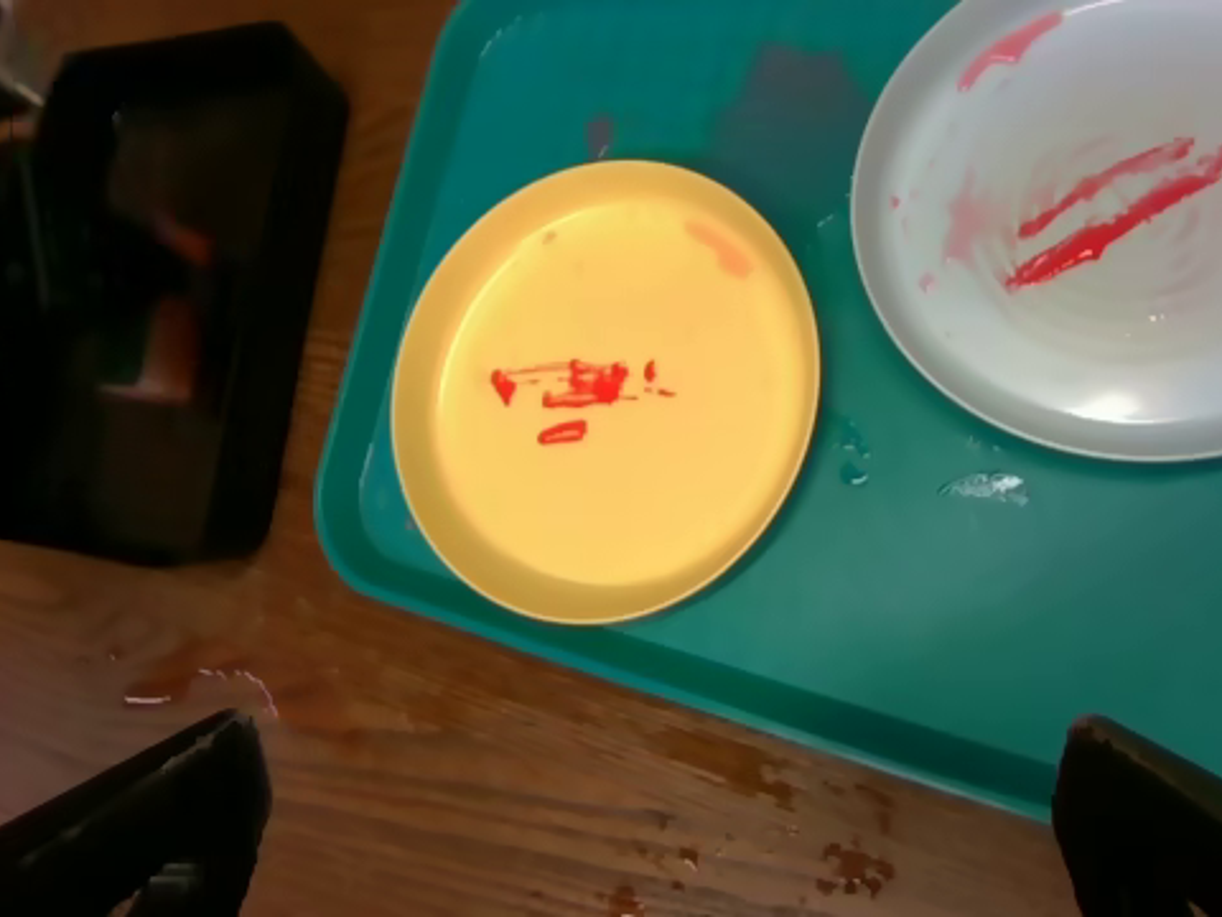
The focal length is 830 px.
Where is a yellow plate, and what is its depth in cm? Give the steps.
Pixel: (604, 378)
Edge pixels: (499, 603), (710, 181)
Size in the image = √((710 − 499)² + (603 − 181)²) = 472 px
Actual size ≈ 18.9 cm
Depth = focal length × actual size / size in the image = 830 × 18.9 / 472 = 33.2 cm
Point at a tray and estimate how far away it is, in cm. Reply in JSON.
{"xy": [996, 587], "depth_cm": 28.2}
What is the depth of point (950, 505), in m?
0.29
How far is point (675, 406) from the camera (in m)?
0.33
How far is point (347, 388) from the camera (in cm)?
38.0
